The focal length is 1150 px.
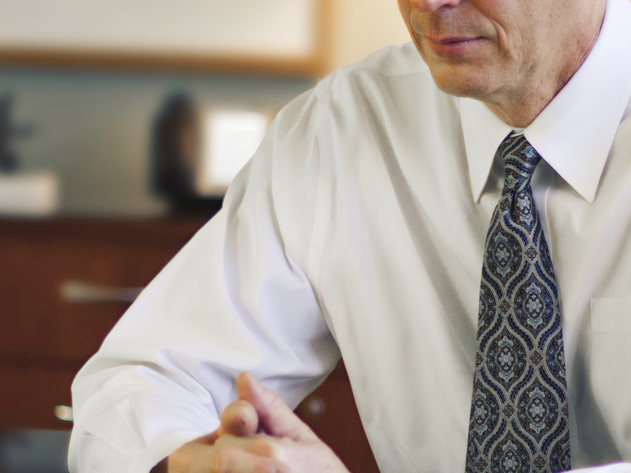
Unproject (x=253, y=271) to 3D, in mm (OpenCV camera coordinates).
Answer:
(-72, 41, 1348)

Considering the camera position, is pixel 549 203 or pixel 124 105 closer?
pixel 549 203

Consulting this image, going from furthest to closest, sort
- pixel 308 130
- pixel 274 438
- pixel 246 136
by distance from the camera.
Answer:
1. pixel 246 136
2. pixel 308 130
3. pixel 274 438

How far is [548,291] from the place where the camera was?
3.85 feet

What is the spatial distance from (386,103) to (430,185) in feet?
0.48

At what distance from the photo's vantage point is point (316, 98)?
1.47 metres

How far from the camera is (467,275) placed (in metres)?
1.31

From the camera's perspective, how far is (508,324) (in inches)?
46.2

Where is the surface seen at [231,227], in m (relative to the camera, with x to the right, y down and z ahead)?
(-0.10, -0.01, 1.40)

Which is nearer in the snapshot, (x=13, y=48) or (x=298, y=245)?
(x=298, y=245)

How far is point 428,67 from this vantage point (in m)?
1.37

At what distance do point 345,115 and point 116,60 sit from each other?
169cm

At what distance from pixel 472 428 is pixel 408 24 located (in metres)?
0.43

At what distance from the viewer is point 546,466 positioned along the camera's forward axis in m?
1.13

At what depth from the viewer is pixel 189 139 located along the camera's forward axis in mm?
2834

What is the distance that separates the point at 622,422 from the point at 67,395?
5.00 ft

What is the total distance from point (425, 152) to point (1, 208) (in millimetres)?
1554

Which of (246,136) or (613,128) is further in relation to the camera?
(246,136)

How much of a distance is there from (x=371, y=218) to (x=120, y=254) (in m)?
1.23

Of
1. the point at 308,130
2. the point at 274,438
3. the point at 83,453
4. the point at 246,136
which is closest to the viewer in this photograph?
the point at 274,438

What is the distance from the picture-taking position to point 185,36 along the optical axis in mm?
2994

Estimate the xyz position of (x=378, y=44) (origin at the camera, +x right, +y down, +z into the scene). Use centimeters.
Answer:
(17, -51, 301)

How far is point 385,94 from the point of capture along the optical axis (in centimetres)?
144
